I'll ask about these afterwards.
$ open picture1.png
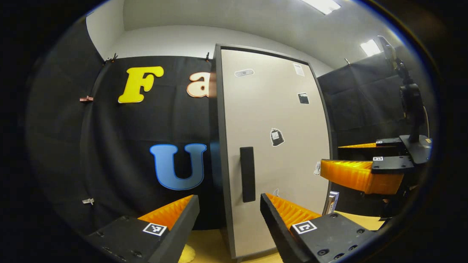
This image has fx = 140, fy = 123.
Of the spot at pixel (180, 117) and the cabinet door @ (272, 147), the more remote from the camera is the spot at pixel (180, 117).
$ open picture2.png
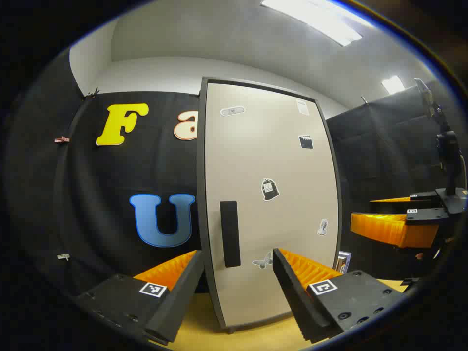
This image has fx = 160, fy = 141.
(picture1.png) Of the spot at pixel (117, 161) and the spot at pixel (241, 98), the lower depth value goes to the spot at pixel (241, 98).
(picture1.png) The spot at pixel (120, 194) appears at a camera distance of five hundred thirty-two millimetres.
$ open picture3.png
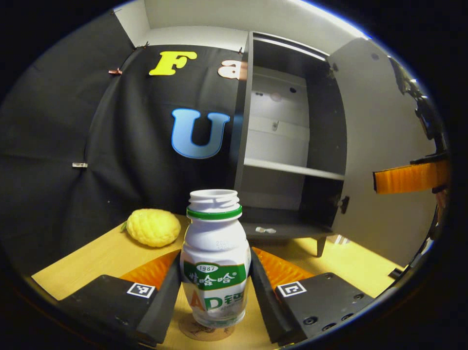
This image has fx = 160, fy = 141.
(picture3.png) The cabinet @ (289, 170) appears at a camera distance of three hundred ninety-four millimetres.
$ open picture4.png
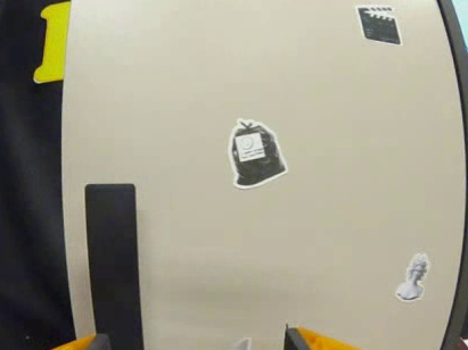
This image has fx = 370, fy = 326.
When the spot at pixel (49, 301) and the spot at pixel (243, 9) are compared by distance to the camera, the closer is the spot at pixel (243, 9).
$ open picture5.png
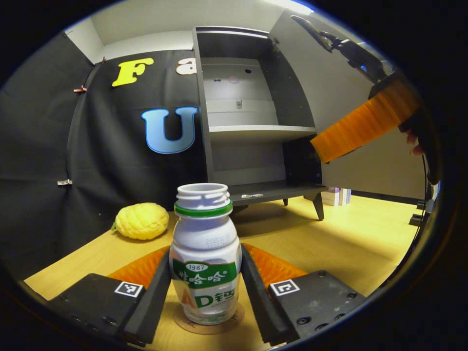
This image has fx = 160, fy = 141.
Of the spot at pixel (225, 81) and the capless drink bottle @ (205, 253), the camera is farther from the spot at pixel (225, 81).
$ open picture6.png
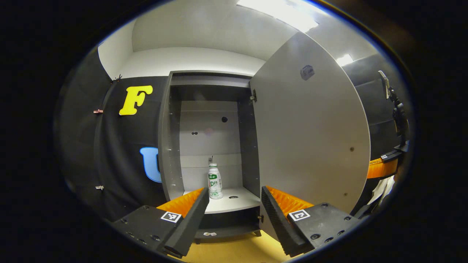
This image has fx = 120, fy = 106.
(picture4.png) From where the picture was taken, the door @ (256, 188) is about two hundred sixty millimetres away.
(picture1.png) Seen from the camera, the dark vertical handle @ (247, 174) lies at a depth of three hundred twenty-seven millimetres.
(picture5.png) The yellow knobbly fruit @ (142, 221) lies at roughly three hundred sixty-nine millimetres from the camera.
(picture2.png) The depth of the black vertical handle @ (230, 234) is three hundred three millimetres.
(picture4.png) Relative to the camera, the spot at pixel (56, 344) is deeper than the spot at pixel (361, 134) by five hundred seventy-one millimetres.
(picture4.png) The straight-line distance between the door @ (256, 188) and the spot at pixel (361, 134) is ninety-eight millimetres.
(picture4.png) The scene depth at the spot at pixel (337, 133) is two hundred seventy-one millimetres.
